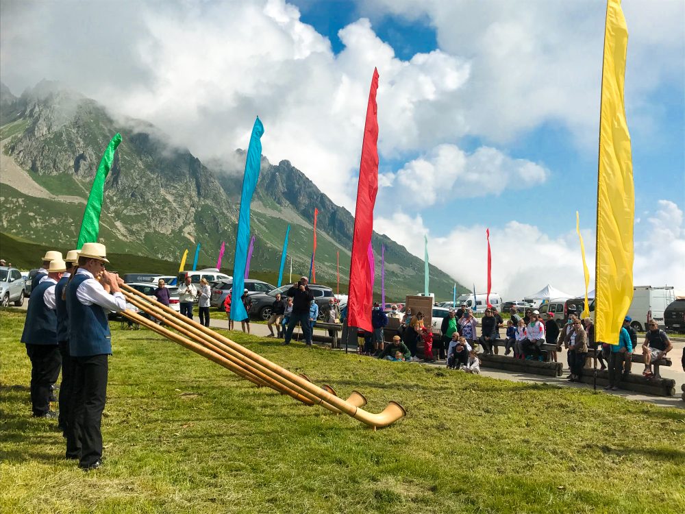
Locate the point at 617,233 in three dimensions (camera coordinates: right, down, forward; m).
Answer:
(5.01, -0.43, 10.14)

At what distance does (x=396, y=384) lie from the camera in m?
10.5

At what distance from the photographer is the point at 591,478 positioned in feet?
17.4

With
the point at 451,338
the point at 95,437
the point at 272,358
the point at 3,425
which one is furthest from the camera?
the point at 451,338

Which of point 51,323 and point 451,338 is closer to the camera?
point 51,323

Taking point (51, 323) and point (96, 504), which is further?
point (51, 323)

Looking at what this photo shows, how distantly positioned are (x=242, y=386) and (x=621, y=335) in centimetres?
801

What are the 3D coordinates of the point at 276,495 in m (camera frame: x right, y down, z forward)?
(-0.54, 1.96, 4.58)

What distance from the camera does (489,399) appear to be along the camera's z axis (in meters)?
9.27

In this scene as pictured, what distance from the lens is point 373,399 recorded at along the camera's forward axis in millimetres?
9000

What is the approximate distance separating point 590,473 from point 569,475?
0.91ft

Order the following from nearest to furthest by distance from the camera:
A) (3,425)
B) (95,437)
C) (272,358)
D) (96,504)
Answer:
(96,504)
(95,437)
(3,425)
(272,358)

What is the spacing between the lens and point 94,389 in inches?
210

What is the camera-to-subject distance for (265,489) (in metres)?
4.71

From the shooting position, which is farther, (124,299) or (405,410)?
(405,410)

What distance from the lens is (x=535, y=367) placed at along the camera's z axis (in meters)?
13.9

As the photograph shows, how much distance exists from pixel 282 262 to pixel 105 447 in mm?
31260

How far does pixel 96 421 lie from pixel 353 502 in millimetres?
2550

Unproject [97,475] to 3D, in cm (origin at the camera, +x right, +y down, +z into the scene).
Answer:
(-219, 196, 497)

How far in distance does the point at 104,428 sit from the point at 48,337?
1474 mm

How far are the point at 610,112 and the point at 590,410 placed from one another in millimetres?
5658

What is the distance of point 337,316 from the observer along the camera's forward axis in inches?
1001

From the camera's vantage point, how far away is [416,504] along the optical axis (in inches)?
176
